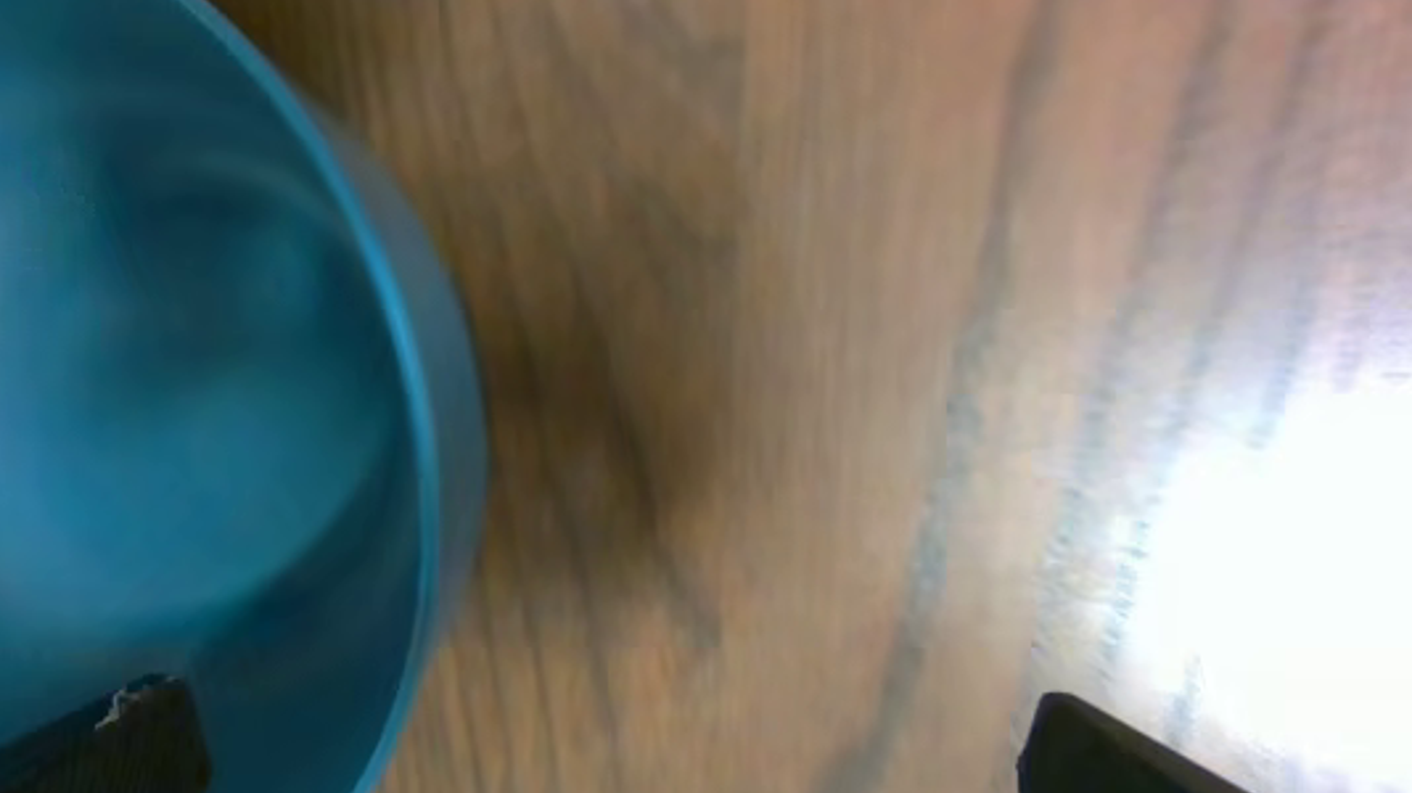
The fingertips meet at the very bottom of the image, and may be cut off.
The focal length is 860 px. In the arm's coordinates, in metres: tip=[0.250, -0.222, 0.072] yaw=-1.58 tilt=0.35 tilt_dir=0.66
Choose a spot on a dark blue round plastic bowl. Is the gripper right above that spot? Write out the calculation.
Dark blue round plastic bowl: at (122, 455)
Spot straight below the gripper: (692, 556)
Gap right in the image ≈ -0.133 m
Gap up in the image ≈ 0.016 m
Image right, in the arm's axes = (cos(yaw), sin(yaw)) = (cos(-1.58), sin(-1.58)) = (-0.009, -1.000)
Image up, in the arm's axes = (-sin(yaw), cos(yaw)) = (1.000, -0.009)
Move = gap right × image right + gap up × image up = -0.133 × (-0.009, -1.000) + 0.016 × (1.000, -0.009) = (0.017, 0.133) m
Target = tip + move = (0.250, -0.222) + (0.017, 0.133) = (0.267, -0.089) m
Length of the move = √(0.017² + 0.133²) = 0.134 m
Lined up (within 0.02 m)? 0.134 ≥ 0.02, so no
